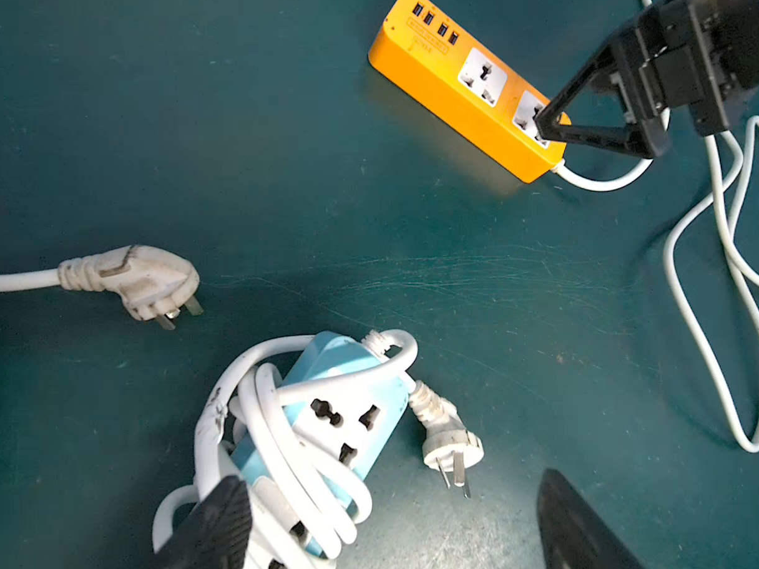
> Would pushing the bare orange power strip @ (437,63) to the left, as seen from the camera, move it toward the plug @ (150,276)?
yes
> To push the plug away from the bare orange power strip, which side of the plug does my hand go on, left or right, from the camera's view?
right
> With y measured upward from the image's bottom edge, which of the plug or the bare orange power strip comes first when sorting by y descending?
the bare orange power strip
